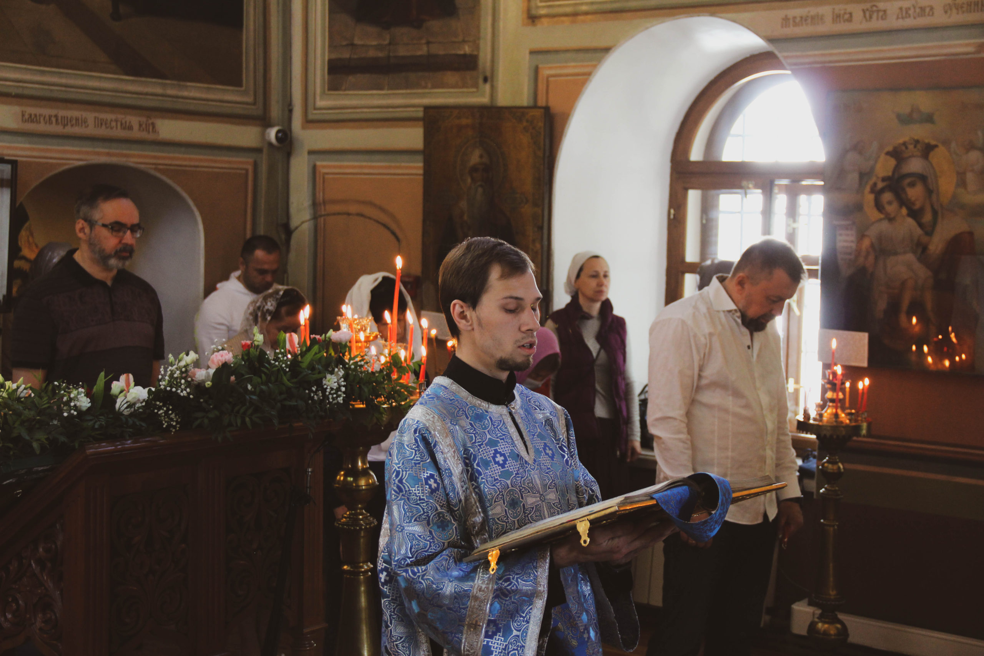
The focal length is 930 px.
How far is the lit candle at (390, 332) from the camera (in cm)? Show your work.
Edge pixels: (386, 309), (392, 353)
Physical span ≈ 16.3 cm
Span in pixels = √((392 - 386)² + (353 - 309)²) = 44 px
Distance = focal length · physical span / span in pixels = 930 · 16.3 / 44 = 344.5 cm
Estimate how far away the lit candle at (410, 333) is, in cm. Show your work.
Edge pixels: (408, 310), (410, 361)
Physical span ≈ 18.5 cm
Span in pixels = √((410 - 408)² + (361 - 310)²) = 51 px
Distance = focal length · physical span / span in pixels = 930 · 18.5 / 51 = 337.4 cm
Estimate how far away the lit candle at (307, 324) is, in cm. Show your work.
Edge pixels: (306, 304), (306, 344)
Physical span ≈ 14.8 cm
Span in pixels = 344 - 304 = 40 px
Distance = focal length · physical span / span in pixels = 930 · 14.8 / 40 = 344.1 cm
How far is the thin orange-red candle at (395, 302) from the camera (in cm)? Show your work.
Edge pixels: (398, 255), (392, 348)
Physical span ≈ 29.5 cm
Span in pixels = √((398 - 392)² + (348 - 255)²) = 93 px
Distance = focal length · physical span / span in pixels = 930 · 29.5 / 93 = 295.0 cm
